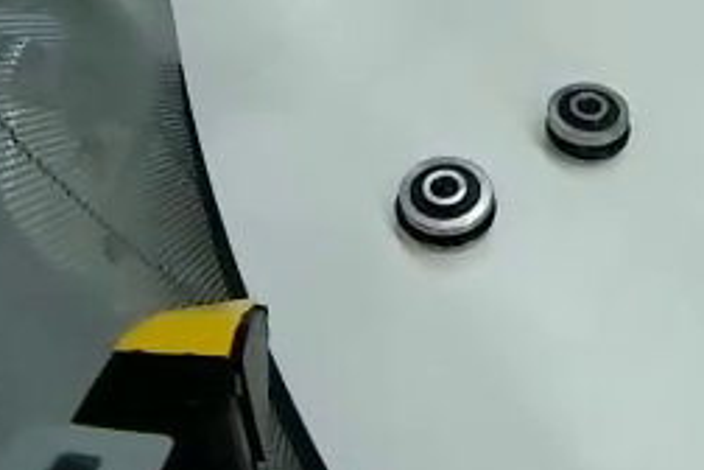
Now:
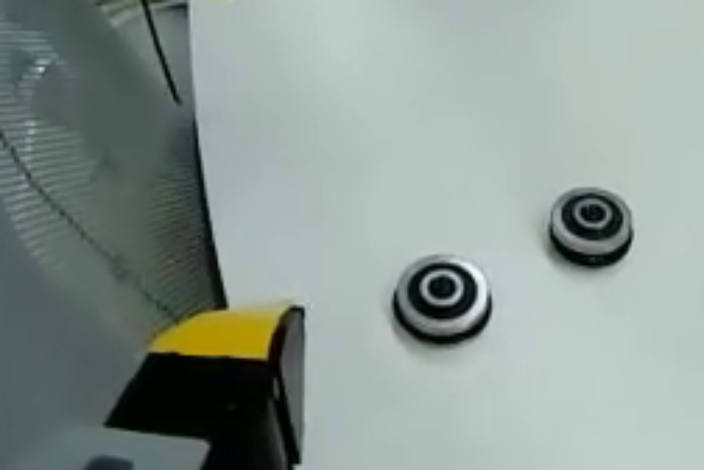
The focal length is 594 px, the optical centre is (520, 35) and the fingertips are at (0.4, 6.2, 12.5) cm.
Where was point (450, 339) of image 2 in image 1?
[455, 240]
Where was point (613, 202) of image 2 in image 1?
[608, 95]
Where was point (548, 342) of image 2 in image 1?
[553, 239]
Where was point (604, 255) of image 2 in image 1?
[603, 147]
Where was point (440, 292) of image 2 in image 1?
[442, 192]
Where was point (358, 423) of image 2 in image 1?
[368, 335]
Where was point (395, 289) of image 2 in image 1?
[397, 193]
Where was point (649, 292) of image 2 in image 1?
[650, 184]
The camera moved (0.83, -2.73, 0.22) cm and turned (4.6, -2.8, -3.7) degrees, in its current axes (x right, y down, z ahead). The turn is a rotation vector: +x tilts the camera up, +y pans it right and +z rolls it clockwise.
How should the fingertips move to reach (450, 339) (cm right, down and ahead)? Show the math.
In image 1: (455, 240)
Lens distortion: too large to triangulate
Estimated depth: about 23.2 cm
Right of the camera: about -3.0 cm
Down from the camera: about 13.1 cm
Offset = (right, down, depth) - fingertips = (-3.0, 13.1, 23.2) - (0.4, 6.2, 12.5) = (-3.4, 6.9, 10.7) cm
Between the fingers? no
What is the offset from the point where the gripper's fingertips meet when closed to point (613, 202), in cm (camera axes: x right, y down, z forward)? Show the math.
In image 1: (608, 95)
Lens distortion: too large to triangulate
Estimated depth: about 29.2 cm
Right of the camera: about 4.7 cm
Down from the camera: about 8.5 cm
Offset = (right, down, depth) - fingertips = (4.7, 8.5, 29.2) - (0.4, 6.2, 12.5) = (4.3, 2.3, 16.7) cm
Between the fingers? no
